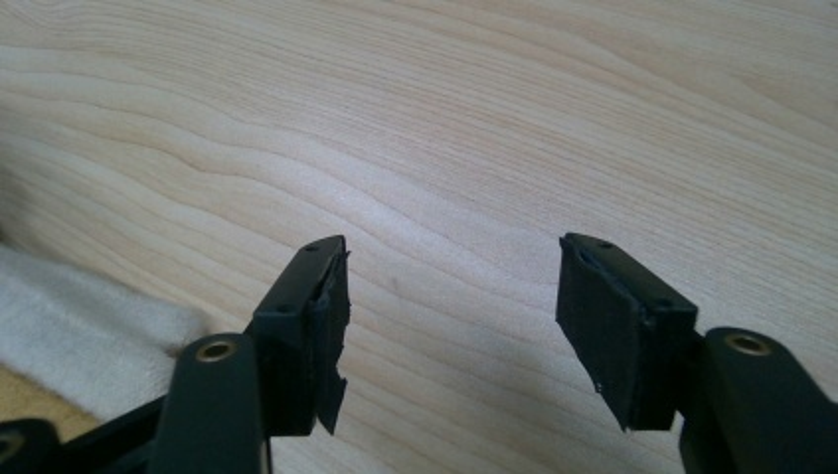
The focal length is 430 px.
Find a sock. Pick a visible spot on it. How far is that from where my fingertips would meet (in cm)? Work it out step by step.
Where the fingertips would meet: at (452, 261), depth ≈ 11.2 cm
Sock: at (80, 336), depth ≈ 13.8 cm
Ahead = object depth − fingertip depth = 13.8 − 11.2 = 2.6 cm
Right of the fingertips ≈ -11.9 cm
Down from the fingertips ≈ 2.6 cm
Distance = √(ahead² + right² + down²) = √(2.6² + (-11.9)² + 2.6²) = 12.5 cm
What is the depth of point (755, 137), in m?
0.156
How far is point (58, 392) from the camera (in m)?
0.134
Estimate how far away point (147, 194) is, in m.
0.168
